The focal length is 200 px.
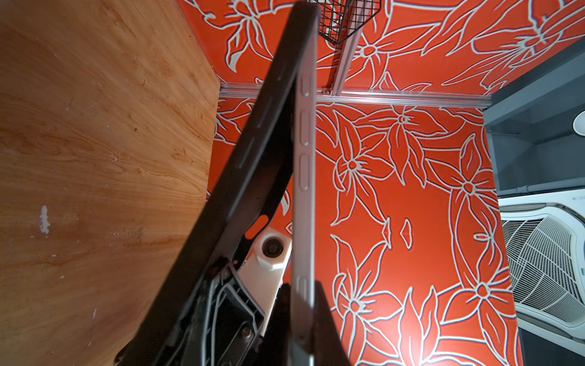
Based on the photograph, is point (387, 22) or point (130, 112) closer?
point (130, 112)

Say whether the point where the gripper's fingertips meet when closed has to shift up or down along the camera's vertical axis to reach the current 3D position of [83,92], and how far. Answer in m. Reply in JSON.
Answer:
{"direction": "up", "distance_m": 0.146}

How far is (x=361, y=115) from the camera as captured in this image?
2.398ft

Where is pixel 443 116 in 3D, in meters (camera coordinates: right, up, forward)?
(0.522, 0.200, 0.726)

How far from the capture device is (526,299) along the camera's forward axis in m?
1.496

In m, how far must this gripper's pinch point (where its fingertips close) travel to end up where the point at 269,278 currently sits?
0.135

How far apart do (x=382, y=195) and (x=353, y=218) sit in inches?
4.69

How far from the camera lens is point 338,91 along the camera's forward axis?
68.1cm

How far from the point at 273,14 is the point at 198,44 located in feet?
0.660

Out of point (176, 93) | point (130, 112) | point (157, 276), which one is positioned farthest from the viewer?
point (176, 93)

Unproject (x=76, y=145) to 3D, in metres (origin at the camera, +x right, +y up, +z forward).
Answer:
(-0.260, 0.035, 0.242)

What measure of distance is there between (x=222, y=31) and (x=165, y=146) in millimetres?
320

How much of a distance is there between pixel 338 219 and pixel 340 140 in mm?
252

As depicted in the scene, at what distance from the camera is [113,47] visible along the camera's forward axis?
28.5cm

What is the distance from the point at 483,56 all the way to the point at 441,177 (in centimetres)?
33.4

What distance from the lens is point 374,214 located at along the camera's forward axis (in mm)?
663

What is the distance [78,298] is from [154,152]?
0.726ft

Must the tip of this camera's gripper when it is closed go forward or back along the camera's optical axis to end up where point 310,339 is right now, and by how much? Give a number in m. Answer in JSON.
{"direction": "back", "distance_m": 0.031}

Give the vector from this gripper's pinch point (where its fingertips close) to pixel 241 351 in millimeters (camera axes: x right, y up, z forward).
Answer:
(-38, -64, 48)

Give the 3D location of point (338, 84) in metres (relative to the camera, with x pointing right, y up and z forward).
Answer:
(0.138, 0.278, 0.657)

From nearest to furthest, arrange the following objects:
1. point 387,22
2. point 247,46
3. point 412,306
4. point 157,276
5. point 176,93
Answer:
1. point 157,276
2. point 176,93
3. point 387,22
4. point 247,46
5. point 412,306

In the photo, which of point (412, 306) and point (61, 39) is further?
point (412, 306)

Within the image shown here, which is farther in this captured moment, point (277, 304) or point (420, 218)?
point (420, 218)

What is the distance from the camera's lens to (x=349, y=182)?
2.248ft

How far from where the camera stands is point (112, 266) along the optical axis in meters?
0.297

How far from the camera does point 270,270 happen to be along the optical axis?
221 mm

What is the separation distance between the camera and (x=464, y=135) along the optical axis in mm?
712
